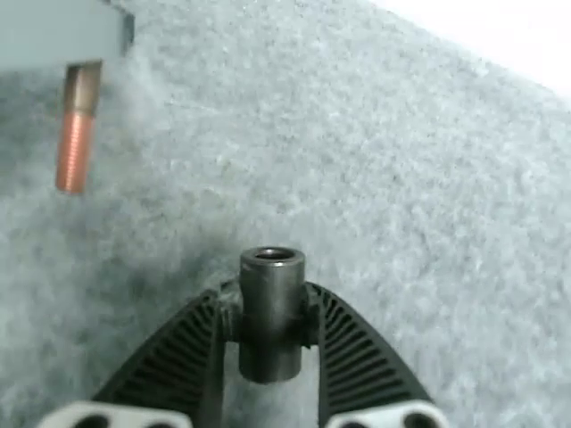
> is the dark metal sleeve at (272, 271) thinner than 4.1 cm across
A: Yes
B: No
A: Yes
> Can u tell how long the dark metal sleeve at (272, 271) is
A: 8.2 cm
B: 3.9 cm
B: 3.9 cm
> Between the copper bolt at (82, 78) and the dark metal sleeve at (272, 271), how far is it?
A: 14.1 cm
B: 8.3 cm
B: 8.3 cm
